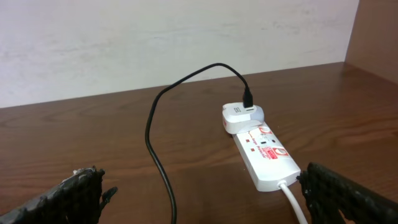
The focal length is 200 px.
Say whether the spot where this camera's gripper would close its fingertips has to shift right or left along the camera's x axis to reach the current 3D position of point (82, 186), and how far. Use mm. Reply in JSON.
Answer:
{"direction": "left", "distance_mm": 47}

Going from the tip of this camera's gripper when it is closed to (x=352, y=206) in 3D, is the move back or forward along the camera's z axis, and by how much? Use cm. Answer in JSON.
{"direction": "back", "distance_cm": 3.2}

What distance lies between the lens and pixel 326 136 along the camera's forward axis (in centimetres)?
35.5

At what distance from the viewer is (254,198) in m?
0.267

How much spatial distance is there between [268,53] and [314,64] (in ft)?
0.546

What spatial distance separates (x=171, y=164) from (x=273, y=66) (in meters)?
0.465

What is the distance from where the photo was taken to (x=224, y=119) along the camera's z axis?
349mm

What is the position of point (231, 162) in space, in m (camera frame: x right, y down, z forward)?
(0.056, 0.082, 0.326)

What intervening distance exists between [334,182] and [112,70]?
0.598 metres

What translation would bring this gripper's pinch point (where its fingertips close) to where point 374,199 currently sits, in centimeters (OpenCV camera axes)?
(5.2, -0.9, -3.6)

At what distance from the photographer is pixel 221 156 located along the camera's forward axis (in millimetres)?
339

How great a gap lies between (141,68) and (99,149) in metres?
0.278

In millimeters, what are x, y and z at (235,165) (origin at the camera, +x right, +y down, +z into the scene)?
(60, 87, 319)

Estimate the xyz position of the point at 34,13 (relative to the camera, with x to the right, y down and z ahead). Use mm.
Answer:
(-393, -236, 483)

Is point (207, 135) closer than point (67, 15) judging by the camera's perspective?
Yes

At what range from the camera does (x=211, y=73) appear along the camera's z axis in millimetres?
617

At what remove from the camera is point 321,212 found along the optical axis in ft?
0.256

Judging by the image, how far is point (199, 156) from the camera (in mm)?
345

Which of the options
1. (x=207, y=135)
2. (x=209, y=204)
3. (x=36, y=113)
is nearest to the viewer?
(x=209, y=204)

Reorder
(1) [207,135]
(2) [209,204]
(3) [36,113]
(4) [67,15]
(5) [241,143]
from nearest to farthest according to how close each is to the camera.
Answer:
(2) [209,204] → (5) [241,143] → (1) [207,135] → (4) [67,15] → (3) [36,113]

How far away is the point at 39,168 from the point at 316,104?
0.570 meters

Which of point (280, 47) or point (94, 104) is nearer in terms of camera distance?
point (94, 104)

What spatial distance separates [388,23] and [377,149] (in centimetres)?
38.8

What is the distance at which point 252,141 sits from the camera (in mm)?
326

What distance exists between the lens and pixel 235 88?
548 mm

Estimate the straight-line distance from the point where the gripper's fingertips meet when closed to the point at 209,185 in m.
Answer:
0.212

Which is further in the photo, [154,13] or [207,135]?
[154,13]
